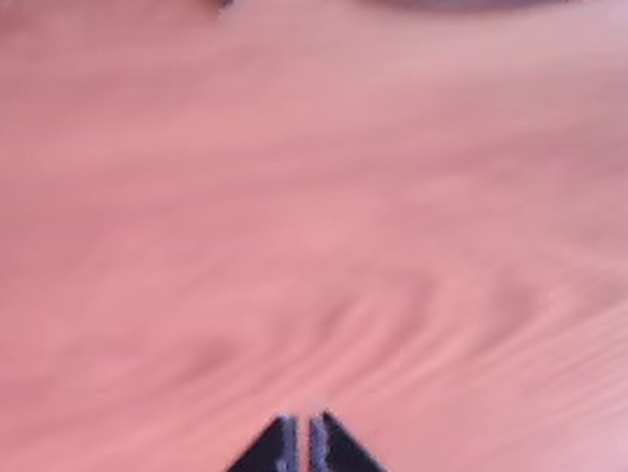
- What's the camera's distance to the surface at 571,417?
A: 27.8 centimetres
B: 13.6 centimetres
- A: 27.8 centimetres
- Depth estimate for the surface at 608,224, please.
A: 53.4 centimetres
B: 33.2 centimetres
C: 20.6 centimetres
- B: 33.2 centimetres
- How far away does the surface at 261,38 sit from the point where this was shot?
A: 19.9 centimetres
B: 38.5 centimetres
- B: 38.5 centimetres
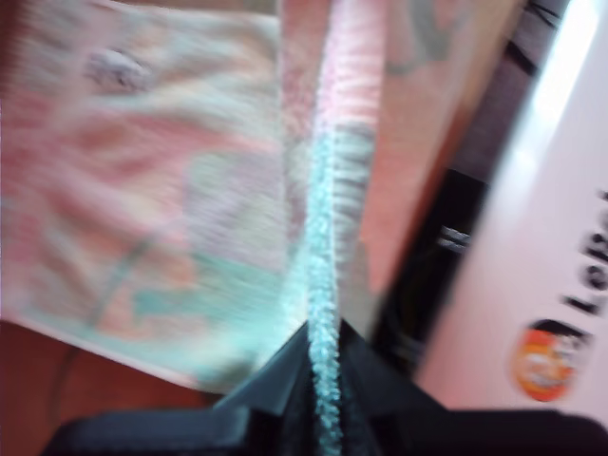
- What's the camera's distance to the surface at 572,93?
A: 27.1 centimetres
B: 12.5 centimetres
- A: 27.1 centimetres
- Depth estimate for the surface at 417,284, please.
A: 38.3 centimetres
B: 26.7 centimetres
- B: 26.7 centimetres
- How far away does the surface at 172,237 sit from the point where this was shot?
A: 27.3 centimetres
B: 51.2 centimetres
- A: 27.3 centimetres
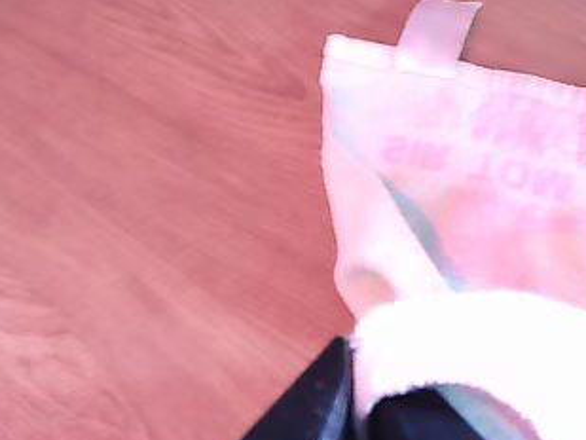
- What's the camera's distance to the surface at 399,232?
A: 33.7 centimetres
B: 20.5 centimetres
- A: 33.7 centimetres
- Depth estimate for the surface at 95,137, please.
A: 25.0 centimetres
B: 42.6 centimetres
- B: 42.6 centimetres
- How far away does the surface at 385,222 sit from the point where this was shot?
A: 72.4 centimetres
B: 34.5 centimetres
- B: 34.5 centimetres
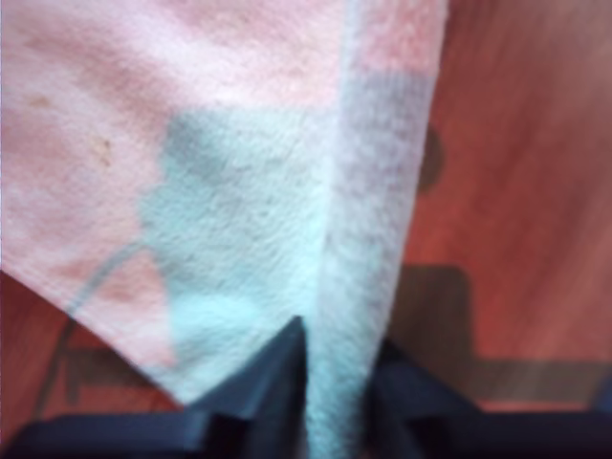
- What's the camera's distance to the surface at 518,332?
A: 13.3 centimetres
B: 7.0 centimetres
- A: 13.3 centimetres
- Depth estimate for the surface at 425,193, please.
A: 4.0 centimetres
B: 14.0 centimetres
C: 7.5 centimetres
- B: 14.0 centimetres
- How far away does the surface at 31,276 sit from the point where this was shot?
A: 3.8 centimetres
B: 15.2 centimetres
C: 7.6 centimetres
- B: 15.2 centimetres
